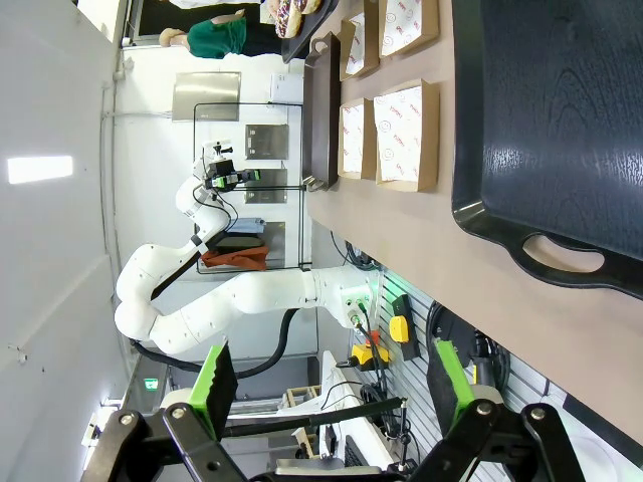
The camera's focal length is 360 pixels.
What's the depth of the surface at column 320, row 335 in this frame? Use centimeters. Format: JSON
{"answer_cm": 446.2}
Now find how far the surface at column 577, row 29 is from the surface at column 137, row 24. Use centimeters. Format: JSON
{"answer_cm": 502.6}
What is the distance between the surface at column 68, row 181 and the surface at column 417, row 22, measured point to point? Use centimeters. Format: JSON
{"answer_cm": 331.9}
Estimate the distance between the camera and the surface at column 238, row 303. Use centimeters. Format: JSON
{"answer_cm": 92.7}
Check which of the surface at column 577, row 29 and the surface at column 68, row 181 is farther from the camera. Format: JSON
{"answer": "surface at column 68, row 181"}
